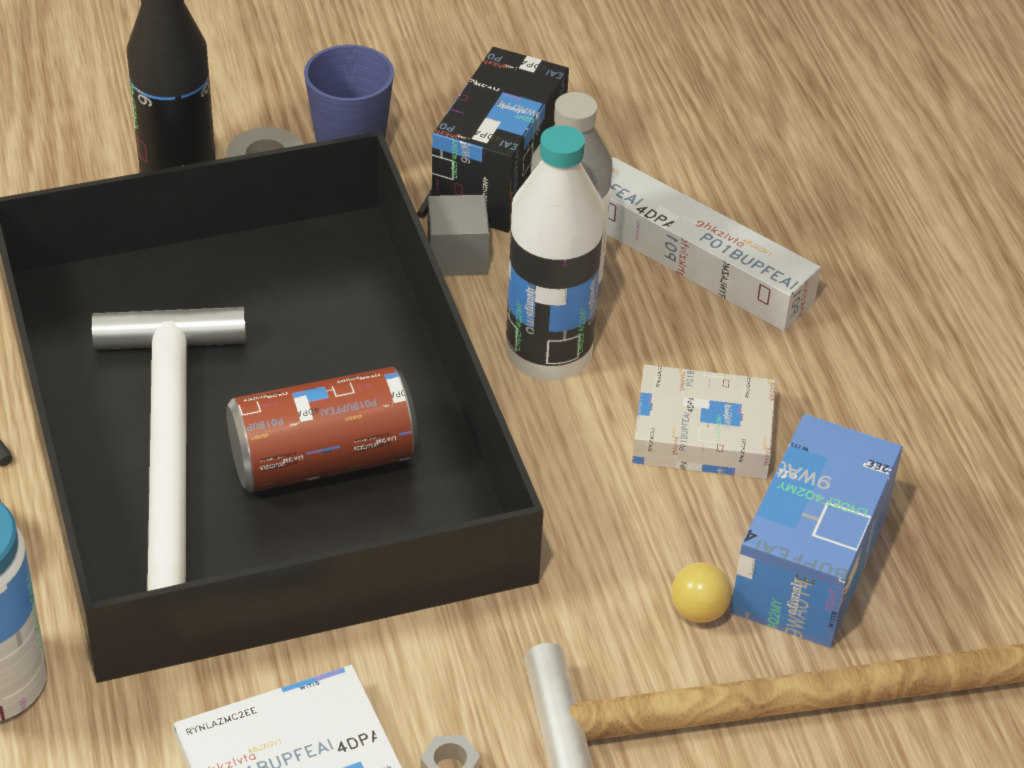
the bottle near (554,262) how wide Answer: approximately 0.06 metres
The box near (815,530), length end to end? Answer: approximately 0.15 metres
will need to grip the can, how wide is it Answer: approximately 0.07 metres
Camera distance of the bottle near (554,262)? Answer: approximately 1.58 metres
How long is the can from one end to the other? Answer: approximately 0.13 metres
